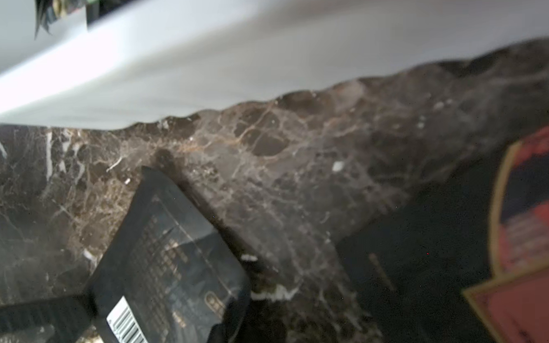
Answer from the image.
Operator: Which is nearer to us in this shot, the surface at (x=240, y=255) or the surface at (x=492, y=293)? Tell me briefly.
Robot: Closer: the surface at (x=492, y=293)
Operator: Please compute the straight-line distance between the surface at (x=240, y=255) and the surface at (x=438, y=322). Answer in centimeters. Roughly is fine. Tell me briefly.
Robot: Straight line: 6 cm.
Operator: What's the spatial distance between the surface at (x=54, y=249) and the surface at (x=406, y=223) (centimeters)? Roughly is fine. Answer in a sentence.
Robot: I'd say 17 cm.
